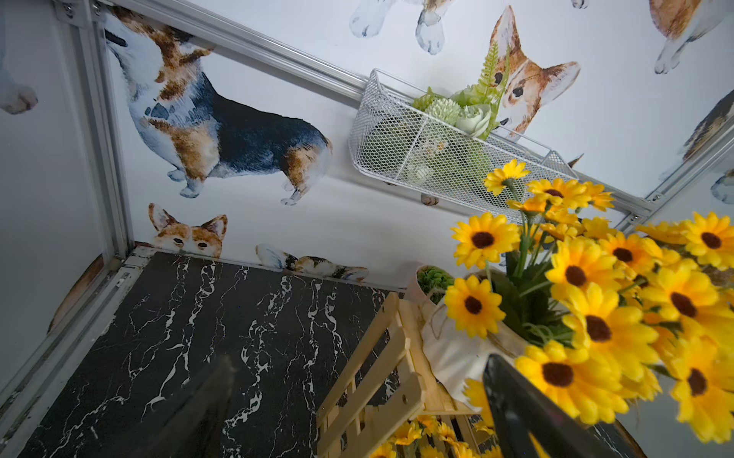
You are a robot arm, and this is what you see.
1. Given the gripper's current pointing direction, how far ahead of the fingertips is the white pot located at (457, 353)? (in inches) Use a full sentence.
Ignoring sideways offset, the white pot located at (457, 353) is ahead of the fingertips along the tool axis by 3.0in.
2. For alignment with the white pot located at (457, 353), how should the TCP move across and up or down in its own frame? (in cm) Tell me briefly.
Move 7.8cm to the right and 9.1cm down.
